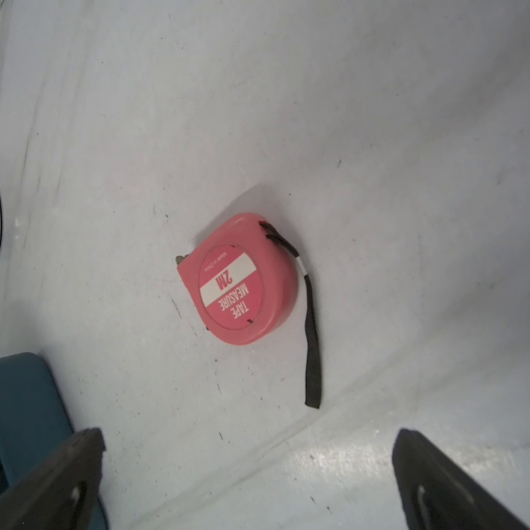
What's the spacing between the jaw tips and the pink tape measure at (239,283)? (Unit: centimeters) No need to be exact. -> I estimate 7 centimeters.
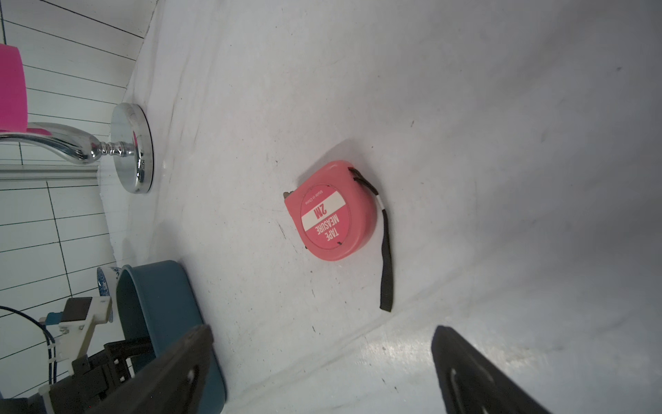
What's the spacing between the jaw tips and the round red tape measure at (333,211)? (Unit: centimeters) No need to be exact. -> I estimate 8 centimeters.
